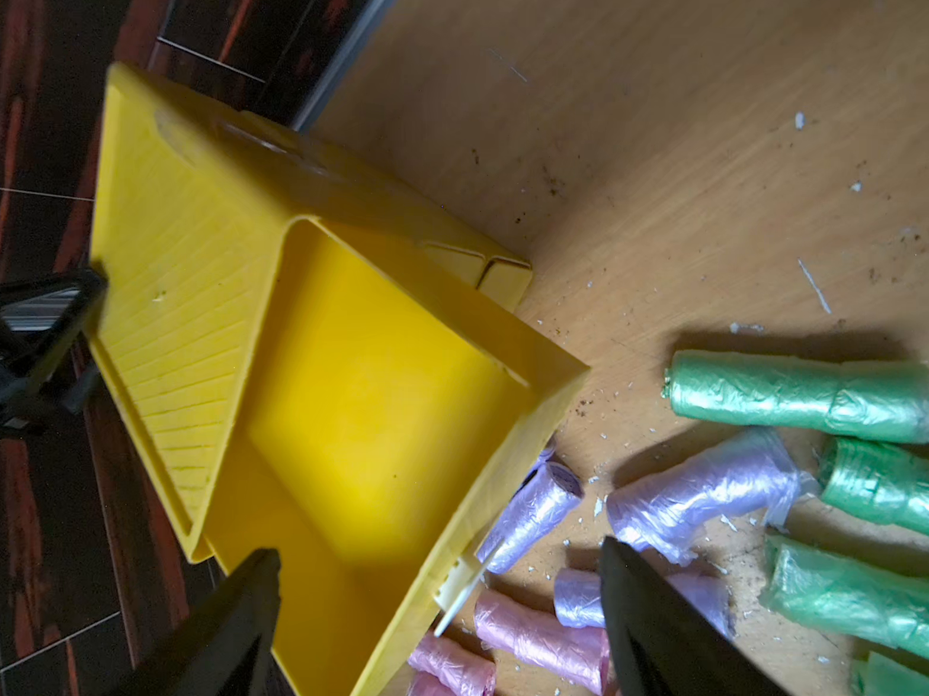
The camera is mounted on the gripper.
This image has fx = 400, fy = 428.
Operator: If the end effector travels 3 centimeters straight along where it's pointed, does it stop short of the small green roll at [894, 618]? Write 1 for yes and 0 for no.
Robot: 1
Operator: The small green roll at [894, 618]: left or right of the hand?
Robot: Right, no doubt.
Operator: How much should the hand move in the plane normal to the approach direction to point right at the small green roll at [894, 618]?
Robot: It's 22.6 centimeters right and 11.2 centimeters down in the gripper's frame.
